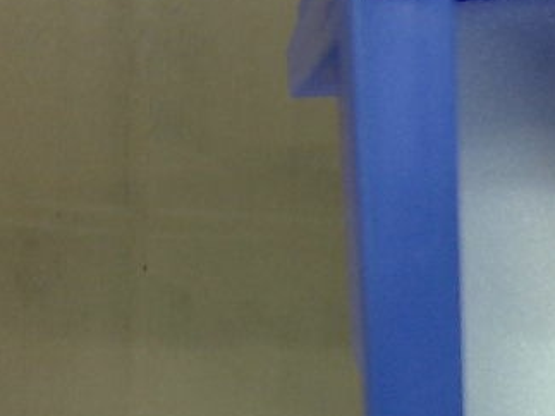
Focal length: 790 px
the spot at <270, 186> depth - 13.9 inches
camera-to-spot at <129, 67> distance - 13.8 inches
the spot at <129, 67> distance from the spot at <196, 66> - 1.1 inches
